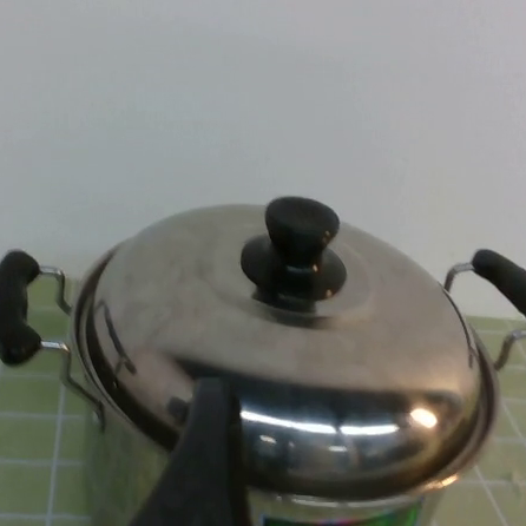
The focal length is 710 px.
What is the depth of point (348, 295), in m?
0.361
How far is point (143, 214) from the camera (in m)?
0.609
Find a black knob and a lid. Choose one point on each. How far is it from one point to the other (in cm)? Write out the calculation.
Black knob: at (301, 225), depth ≈ 34.8 cm
Lid: at (346, 354), depth ≈ 33.3 cm
Offset in the image plane ≈ 6.3 cm
Depth offset = 34.8 - 33.3 = 1.5 cm
Straight-line distance = sqrt(offset in the image plane^2 + depth offset^2) = sqrt(6.3^2 + 1.5^2) = 6.5 cm
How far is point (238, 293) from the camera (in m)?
0.355
